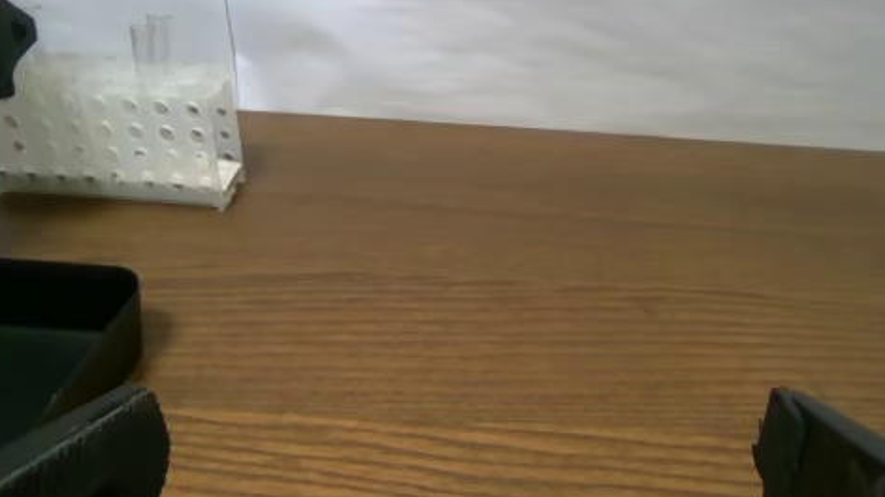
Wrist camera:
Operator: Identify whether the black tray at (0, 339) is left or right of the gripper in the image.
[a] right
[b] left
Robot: [b] left
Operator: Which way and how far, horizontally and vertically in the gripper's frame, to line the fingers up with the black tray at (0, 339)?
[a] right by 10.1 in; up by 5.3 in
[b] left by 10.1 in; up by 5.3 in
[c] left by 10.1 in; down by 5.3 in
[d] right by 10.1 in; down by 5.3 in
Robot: [c] left by 10.1 in; down by 5.3 in
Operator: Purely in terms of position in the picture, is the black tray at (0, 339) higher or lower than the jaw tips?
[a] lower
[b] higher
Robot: [b] higher
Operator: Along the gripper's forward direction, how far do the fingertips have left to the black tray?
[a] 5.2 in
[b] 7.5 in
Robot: [b] 7.5 in
